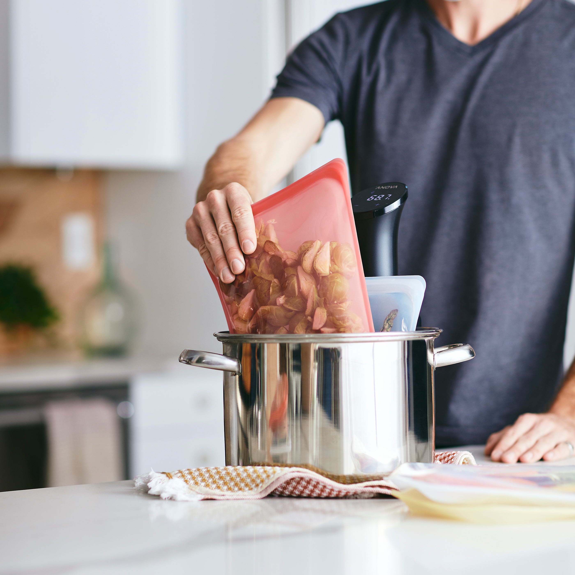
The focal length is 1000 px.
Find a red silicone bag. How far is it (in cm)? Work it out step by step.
Location: (301, 264)
Endpoints: (279, 333), (337, 159)
Size in the image = √((337 − 279)² + (333 − 159)²) = 183 px
Physical size ≈ 20.7 cm
Depth = focal length × physical size ÷ size in the image = 1000 × 20.7 ÷ 183 = 113.1 cm
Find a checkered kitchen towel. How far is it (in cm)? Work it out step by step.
Location: (272, 481)
Endpoints: (137, 486), (472, 463)
Size in the image = √((472 − 137)² + (486 − 463)²) = 336 px
Physical size ≈ 37.8 cm
Depth = focal length × physical size ÷ size in the image = 1000 × 37.8 ÷ 336 = 112.5 cm
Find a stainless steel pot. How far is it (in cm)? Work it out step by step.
Location: (329, 397)
Endpoints: (182, 362), (474, 355)
Size in the image = √((474 − 182)² + (362 − 355)²) = 292 px
Physical size ≈ 32.0 cm
Depth = focal length × physical size ÷ size in the image = 1000 × 32.0 ÷ 292 = 109.6 cm
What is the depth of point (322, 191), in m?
1.13
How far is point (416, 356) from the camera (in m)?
1.12
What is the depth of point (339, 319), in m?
1.10
